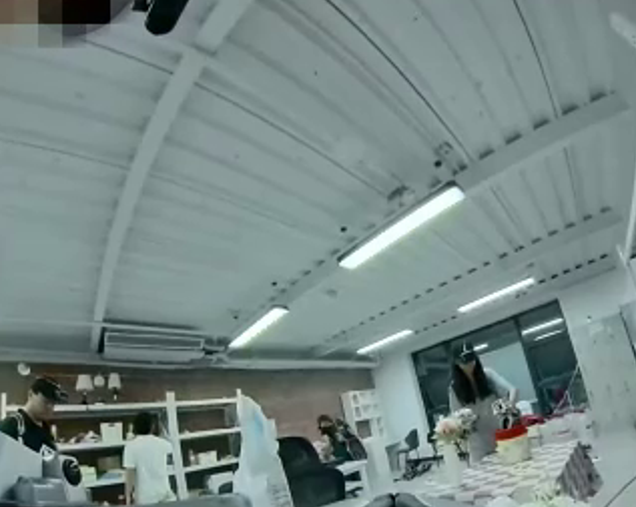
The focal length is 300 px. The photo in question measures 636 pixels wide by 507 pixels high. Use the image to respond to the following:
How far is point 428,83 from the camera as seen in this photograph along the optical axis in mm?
1772

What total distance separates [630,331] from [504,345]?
2046mm

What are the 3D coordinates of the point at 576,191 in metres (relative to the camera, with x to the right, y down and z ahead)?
(2.556, -0.839, 2.511)

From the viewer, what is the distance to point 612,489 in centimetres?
118.3

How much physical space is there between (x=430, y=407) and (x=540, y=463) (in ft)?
12.20

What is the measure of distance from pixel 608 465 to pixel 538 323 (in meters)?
2.62

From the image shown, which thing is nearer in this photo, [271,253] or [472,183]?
[472,183]

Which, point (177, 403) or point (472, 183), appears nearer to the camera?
point (472, 183)

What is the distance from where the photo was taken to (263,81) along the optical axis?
1744 millimetres

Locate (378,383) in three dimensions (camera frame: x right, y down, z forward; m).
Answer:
(0.939, 2.118, 4.593)

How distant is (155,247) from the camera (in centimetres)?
278.9

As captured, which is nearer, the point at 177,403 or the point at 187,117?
the point at 187,117

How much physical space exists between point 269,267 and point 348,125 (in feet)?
5.82

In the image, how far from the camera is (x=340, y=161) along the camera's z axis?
2271mm

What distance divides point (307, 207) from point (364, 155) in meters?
0.87

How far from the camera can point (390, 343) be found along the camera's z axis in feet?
15.48

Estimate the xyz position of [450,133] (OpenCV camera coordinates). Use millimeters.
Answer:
(887, -906, 2080)

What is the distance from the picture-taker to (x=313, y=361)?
496.6 cm

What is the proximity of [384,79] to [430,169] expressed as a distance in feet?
2.85

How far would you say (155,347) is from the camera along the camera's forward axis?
3776mm

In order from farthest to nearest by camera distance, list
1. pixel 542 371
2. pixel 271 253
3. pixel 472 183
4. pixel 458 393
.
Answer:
1. pixel 542 371
2. pixel 271 253
3. pixel 472 183
4. pixel 458 393

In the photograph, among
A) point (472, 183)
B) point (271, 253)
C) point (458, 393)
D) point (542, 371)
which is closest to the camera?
point (458, 393)

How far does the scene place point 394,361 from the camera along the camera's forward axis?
4560mm
